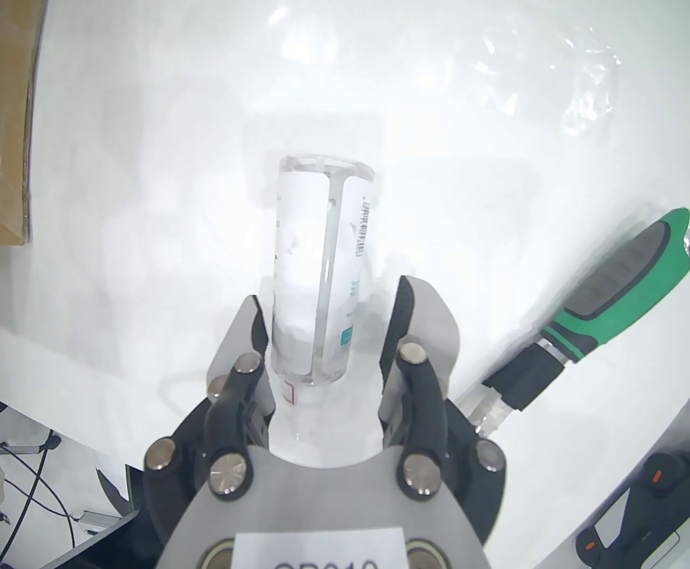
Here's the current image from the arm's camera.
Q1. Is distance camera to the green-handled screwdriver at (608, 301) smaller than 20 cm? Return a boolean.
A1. True

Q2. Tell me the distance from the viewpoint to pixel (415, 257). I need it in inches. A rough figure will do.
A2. Around 5 in.

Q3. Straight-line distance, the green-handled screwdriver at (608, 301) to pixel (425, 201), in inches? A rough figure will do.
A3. Around 4 in.

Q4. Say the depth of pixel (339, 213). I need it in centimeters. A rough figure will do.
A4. Around 10 cm.

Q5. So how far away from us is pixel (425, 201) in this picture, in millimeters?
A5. Around 130 mm.

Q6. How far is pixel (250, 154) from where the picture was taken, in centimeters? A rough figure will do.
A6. Around 13 cm.

